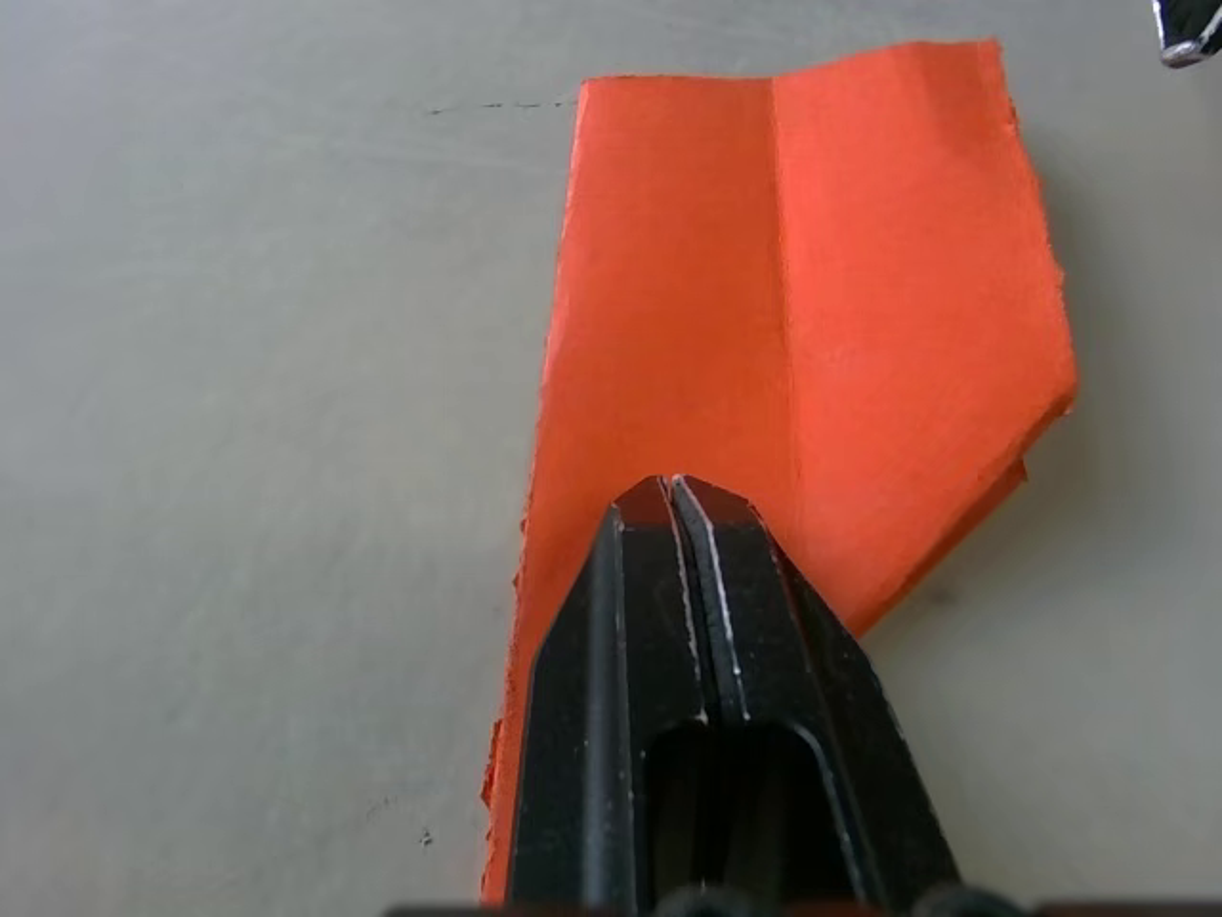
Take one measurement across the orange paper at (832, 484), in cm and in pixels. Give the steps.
True size: about 6.0 cm
Endpoints: (538, 444), (994, 506)
Size in pixels = sqrt((994 - 538)^2 + (506 - 444)^2) = 460 px
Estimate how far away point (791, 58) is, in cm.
15.9
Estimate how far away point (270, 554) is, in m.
0.102
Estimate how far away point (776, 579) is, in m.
0.069
